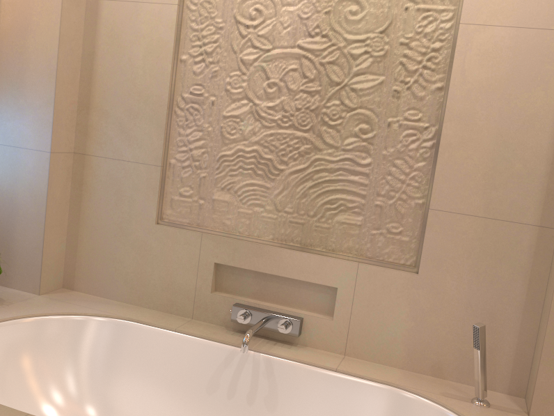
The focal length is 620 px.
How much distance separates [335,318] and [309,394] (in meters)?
0.30

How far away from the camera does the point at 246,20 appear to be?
7.80 feet

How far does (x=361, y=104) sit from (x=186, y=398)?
4.15 ft

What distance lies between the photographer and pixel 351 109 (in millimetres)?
2275

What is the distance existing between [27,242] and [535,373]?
2001mm

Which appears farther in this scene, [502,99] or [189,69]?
[189,69]

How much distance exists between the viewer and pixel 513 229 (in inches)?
83.3

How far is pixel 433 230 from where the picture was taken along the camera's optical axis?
220 cm

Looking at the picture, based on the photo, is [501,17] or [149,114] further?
[149,114]

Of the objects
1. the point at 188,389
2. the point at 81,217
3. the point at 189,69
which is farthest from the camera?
the point at 81,217

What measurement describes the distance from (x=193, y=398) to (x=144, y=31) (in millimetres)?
1448

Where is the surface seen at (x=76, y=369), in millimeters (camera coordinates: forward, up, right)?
(2374, -627, -779)

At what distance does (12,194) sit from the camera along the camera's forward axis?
256cm

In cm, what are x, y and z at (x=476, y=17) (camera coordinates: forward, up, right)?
(210, 64, 67)

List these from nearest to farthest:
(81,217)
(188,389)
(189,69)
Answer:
(188,389), (189,69), (81,217)

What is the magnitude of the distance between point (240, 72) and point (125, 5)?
0.56 m

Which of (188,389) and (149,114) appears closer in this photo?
(188,389)

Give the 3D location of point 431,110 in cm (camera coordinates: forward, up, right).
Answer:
(219, 34, 54)

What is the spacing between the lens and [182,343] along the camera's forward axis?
236 centimetres

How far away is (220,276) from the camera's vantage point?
2511 mm

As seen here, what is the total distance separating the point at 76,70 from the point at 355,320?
1.52 m

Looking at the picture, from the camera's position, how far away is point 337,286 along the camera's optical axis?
2320 mm

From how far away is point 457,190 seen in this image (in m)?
2.16
